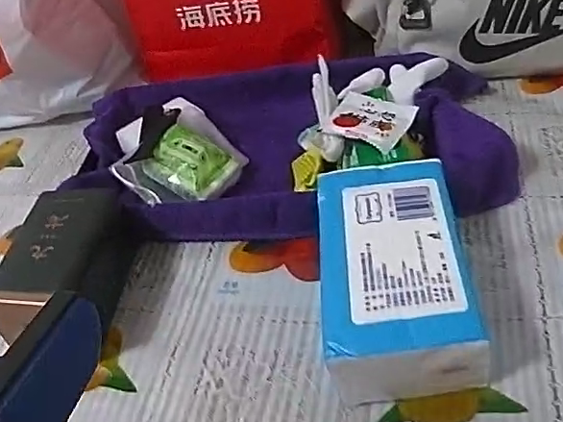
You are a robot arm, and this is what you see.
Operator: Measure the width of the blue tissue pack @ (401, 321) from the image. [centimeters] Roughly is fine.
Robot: 9 centimeters wide.
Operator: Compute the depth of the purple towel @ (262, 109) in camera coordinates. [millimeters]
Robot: About 610 millimeters from the camera.
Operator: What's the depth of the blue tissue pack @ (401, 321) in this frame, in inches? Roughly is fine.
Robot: 12 inches, roughly.
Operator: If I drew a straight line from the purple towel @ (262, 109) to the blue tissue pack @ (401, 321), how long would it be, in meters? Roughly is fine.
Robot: 0.35 meters
